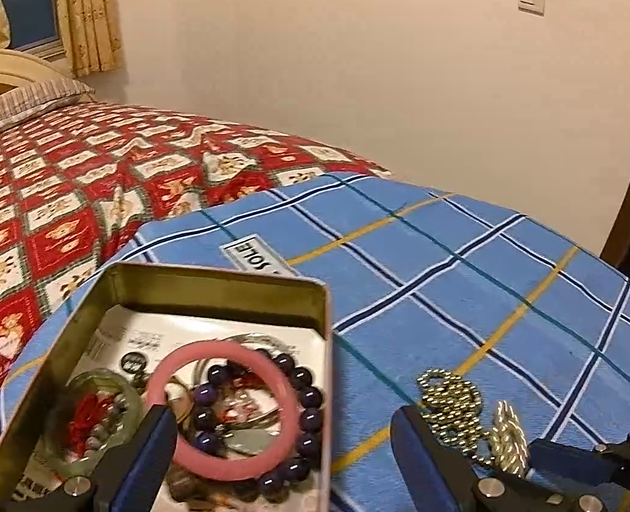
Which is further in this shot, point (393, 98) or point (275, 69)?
point (275, 69)

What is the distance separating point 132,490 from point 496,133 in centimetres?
135.4

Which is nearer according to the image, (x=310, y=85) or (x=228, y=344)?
(x=228, y=344)

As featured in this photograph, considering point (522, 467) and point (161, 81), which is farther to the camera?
point (161, 81)

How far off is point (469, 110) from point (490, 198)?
32.1 cm

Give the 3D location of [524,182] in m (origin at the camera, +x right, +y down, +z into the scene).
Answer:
(0.723, -0.277, 1.135)

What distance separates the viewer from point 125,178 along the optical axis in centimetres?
46.0

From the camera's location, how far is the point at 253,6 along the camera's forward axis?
155.0 centimetres

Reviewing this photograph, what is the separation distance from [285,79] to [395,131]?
612mm

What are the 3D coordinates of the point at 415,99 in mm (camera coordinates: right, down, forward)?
(380, -596, 1287)

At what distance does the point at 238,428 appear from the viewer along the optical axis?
0.588ft

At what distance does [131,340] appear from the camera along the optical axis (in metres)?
0.225

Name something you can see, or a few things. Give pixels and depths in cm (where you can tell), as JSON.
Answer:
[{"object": "pink bangle", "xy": [180, 368]}, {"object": "white wall", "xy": [339, 47], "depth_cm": 138.3}, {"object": "dark purple bead bracelet", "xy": [309, 398]}, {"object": "open pink tin", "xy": [216, 283], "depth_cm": 23.5}, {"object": "gold bead necklace", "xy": [453, 398]}, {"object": "green bangle", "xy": [78, 455]}]

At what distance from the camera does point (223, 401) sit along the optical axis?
189mm

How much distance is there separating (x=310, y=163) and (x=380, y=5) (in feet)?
3.539

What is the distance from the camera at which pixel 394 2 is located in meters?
1.142

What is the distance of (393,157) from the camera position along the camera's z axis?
146.5 centimetres

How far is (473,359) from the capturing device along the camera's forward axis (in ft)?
0.786
